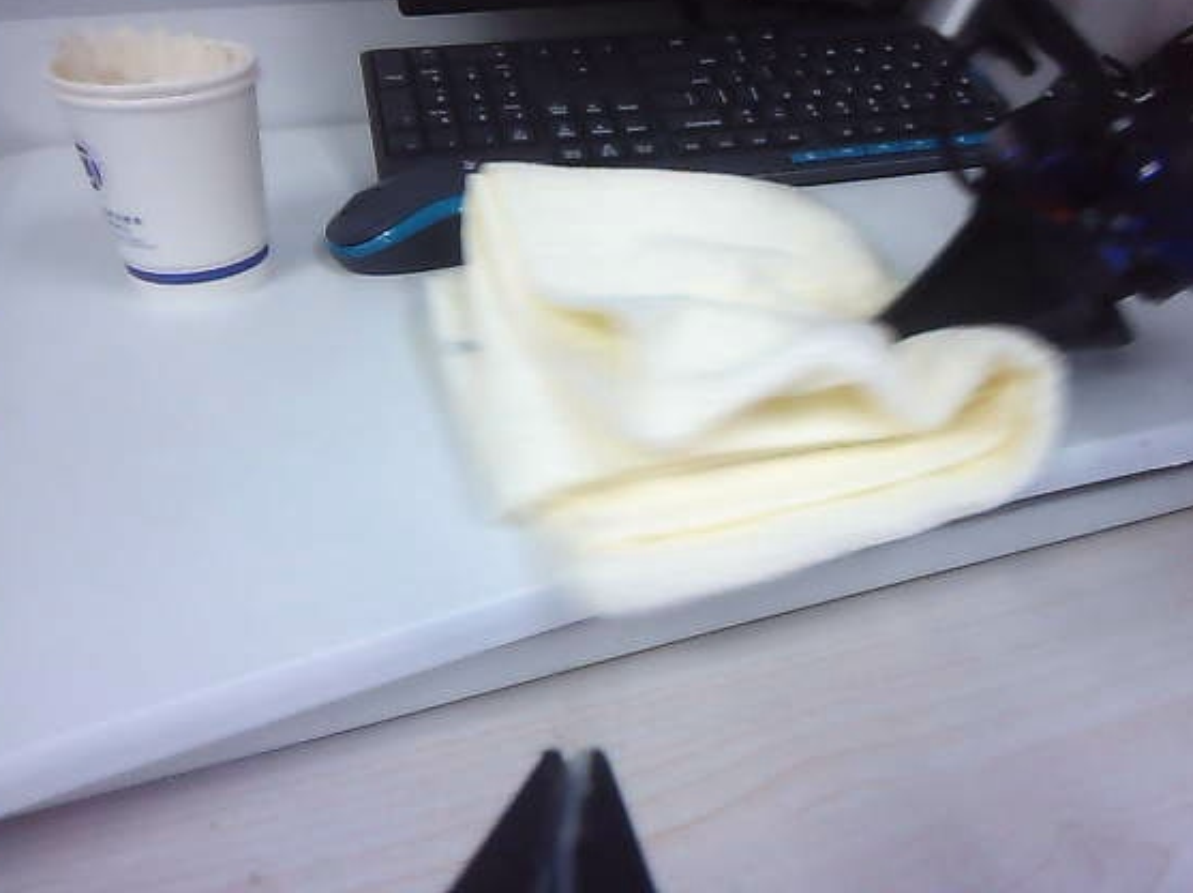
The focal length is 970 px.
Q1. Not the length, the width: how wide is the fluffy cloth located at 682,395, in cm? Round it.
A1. Roughly 21 cm.

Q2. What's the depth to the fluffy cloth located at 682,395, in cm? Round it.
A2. 29 cm, roughly.

